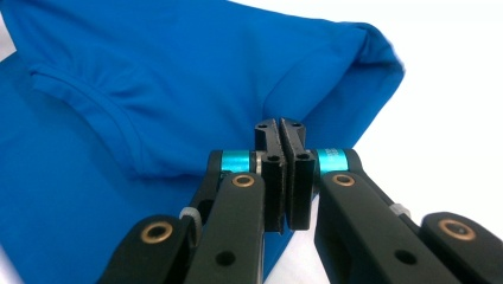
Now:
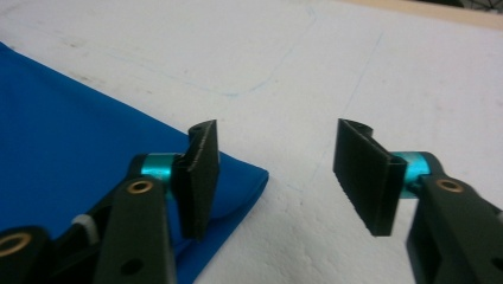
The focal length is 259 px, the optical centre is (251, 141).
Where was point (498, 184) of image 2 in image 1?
out of view
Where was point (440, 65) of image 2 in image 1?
out of view
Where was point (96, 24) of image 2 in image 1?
out of view
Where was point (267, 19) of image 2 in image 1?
out of view
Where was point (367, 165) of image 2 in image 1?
on the gripper
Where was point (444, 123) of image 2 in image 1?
out of view
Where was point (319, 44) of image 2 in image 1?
out of view
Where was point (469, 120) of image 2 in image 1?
out of view
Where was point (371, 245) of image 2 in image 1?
out of view
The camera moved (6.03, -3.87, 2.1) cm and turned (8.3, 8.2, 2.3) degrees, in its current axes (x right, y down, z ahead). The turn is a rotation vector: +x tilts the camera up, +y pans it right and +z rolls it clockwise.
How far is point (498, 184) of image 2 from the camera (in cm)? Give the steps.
Same point in image 1: out of view, so can't triangulate
Estimated depth: about 15.2 cm
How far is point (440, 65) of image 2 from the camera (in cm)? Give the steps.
Same point in image 1: out of view, so can't triangulate
Estimated depth: about 22.2 cm
